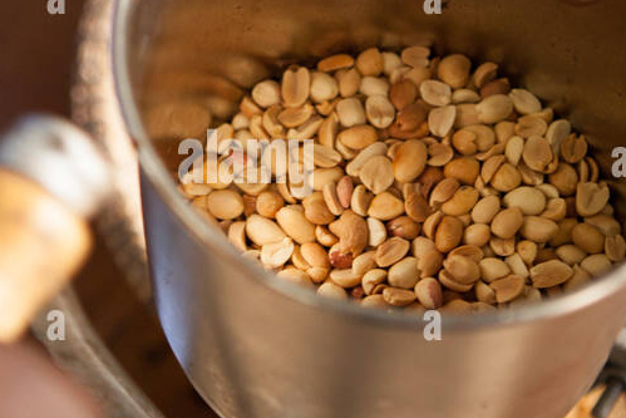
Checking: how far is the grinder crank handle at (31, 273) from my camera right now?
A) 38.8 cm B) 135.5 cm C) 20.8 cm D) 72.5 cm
A
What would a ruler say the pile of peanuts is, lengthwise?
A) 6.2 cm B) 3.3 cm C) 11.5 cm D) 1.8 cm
C
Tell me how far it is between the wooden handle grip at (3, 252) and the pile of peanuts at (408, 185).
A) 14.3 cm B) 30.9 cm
A
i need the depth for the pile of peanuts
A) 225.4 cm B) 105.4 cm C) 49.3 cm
C
